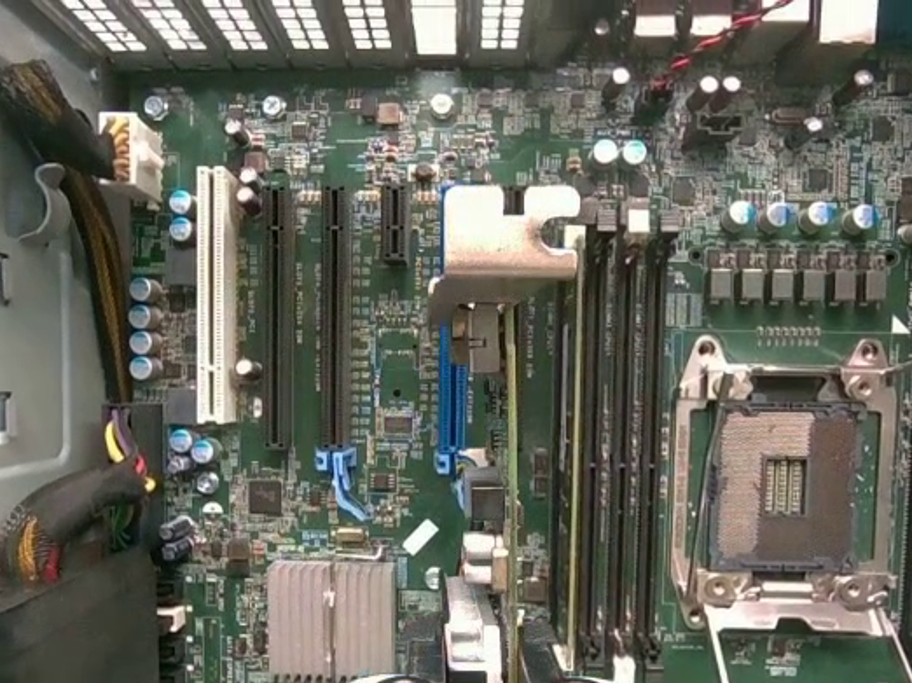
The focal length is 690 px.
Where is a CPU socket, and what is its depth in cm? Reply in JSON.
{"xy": [781, 481], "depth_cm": 23.8}
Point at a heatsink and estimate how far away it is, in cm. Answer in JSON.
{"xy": [332, 615], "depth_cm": 24.3}
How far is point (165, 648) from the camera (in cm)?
24.3
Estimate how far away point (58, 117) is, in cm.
17.7
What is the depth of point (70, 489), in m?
0.182
